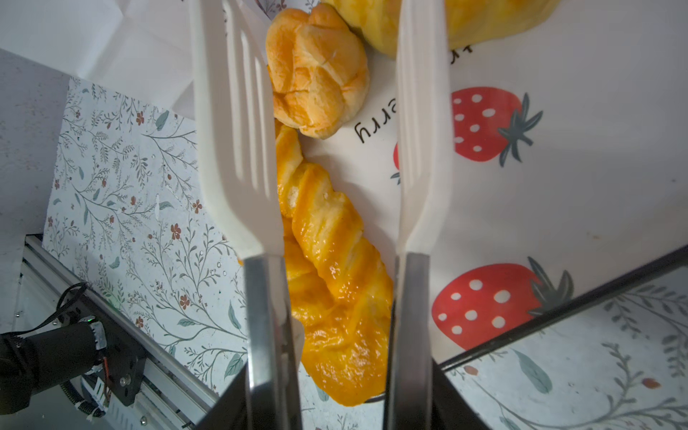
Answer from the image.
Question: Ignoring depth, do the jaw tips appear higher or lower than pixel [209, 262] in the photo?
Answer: Lower.

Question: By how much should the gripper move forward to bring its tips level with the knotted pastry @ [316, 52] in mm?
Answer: 125 millimeters.

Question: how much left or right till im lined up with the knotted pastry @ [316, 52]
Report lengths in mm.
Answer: 14 millimeters to the left.

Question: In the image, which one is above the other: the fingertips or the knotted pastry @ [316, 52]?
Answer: The knotted pastry @ [316, 52].

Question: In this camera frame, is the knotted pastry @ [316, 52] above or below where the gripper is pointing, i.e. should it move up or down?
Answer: Up.

